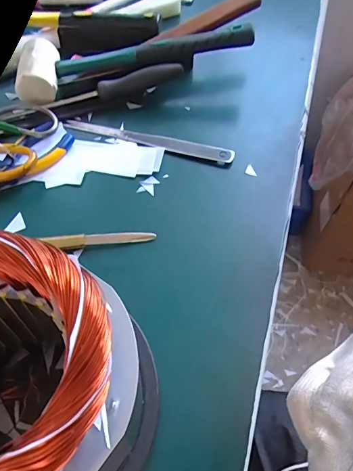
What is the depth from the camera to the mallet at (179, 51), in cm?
46.3
